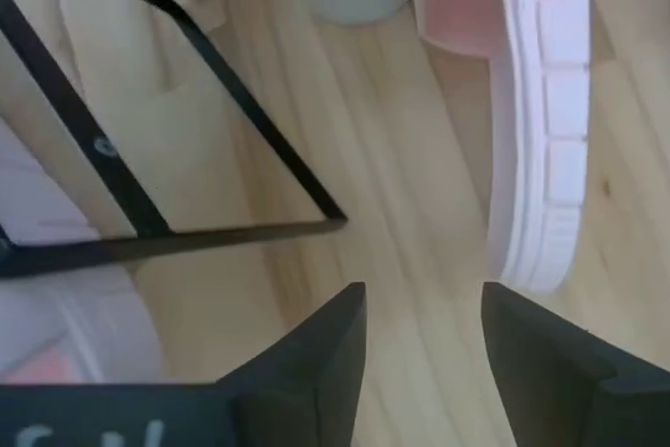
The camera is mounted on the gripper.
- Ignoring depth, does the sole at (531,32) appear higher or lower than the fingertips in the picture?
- higher
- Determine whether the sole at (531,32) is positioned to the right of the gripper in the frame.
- yes
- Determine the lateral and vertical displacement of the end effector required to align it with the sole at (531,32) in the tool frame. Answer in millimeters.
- right: 39 millimeters and up: 71 millimeters
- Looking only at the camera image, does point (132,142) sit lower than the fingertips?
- no
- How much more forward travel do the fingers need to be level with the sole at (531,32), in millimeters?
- 63 millimeters
